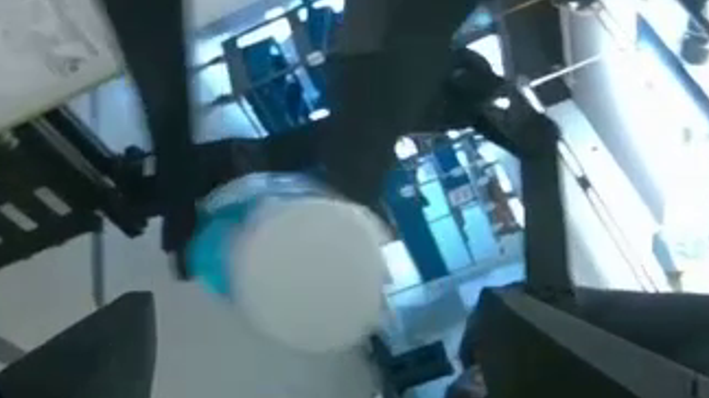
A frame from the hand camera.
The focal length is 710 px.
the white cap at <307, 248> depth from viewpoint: 4 in
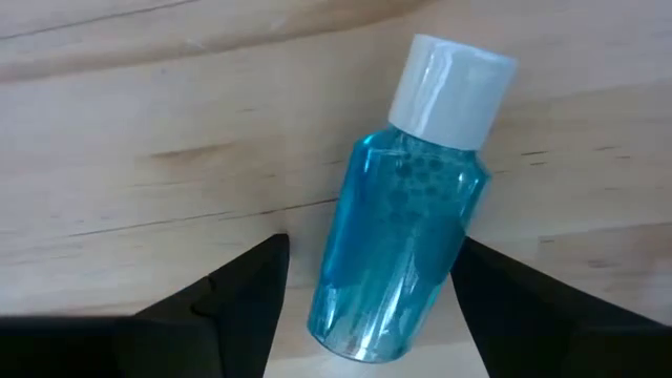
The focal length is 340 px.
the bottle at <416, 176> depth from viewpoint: 3 in
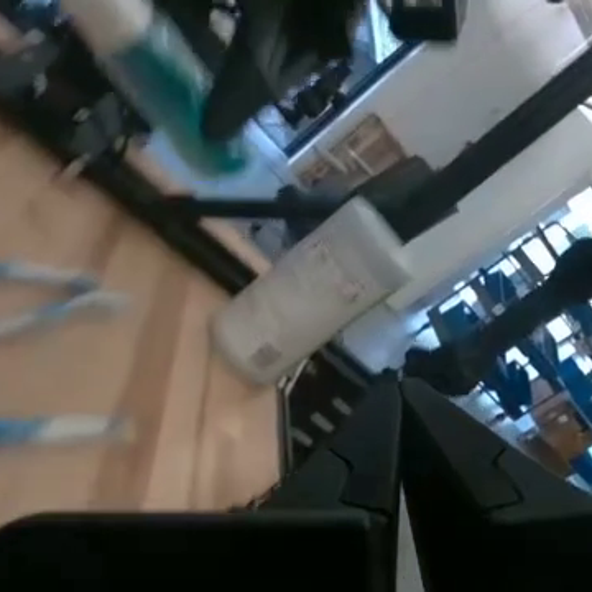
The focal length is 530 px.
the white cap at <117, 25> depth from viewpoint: 6 in
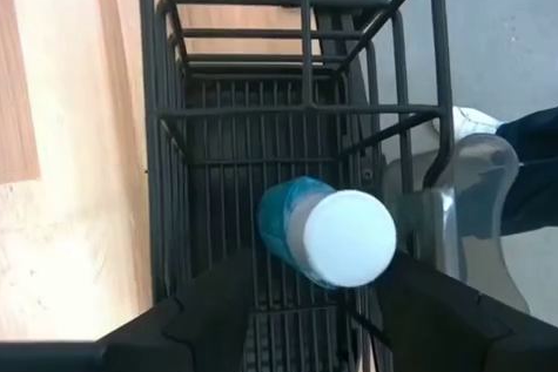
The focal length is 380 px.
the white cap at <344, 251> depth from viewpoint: 3 in
